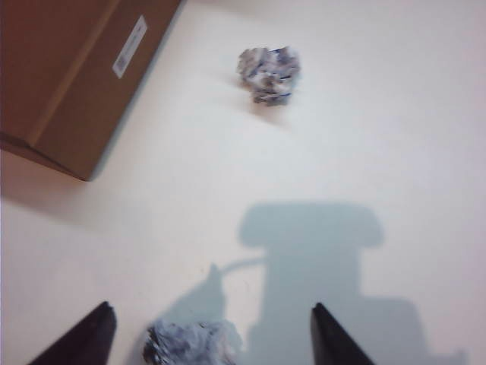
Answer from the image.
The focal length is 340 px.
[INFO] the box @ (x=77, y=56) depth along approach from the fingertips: 12.8 cm
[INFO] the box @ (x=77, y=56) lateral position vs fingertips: left: 8.4 cm
